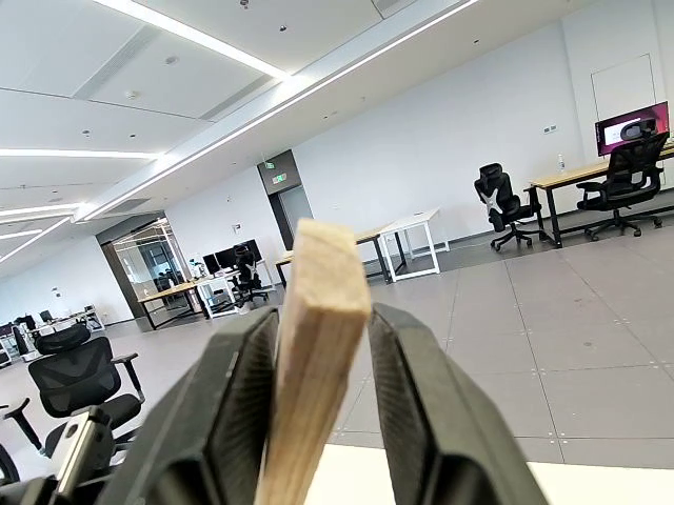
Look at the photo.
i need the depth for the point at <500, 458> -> Maybe 2.0 in.
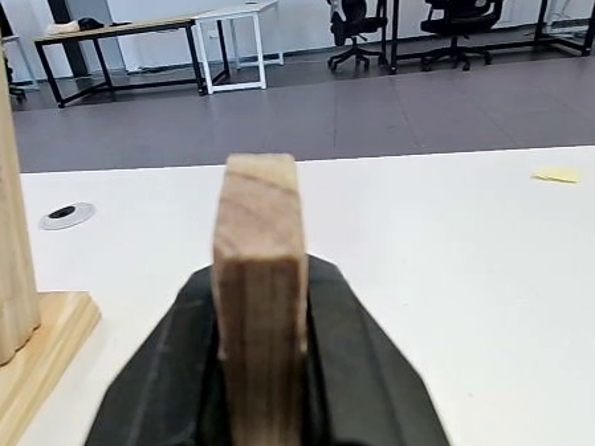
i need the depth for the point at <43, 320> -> Maybe 9.9 in.
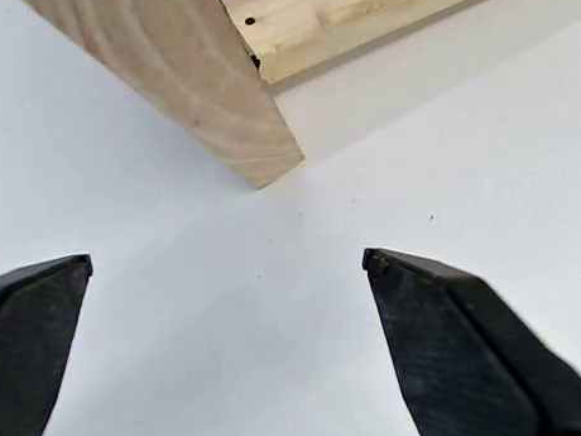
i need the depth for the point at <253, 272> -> Maybe 5.9 in.
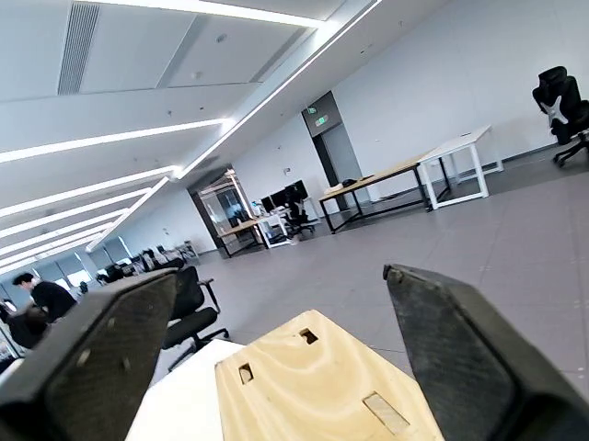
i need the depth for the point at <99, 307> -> Maybe 2.5 in.
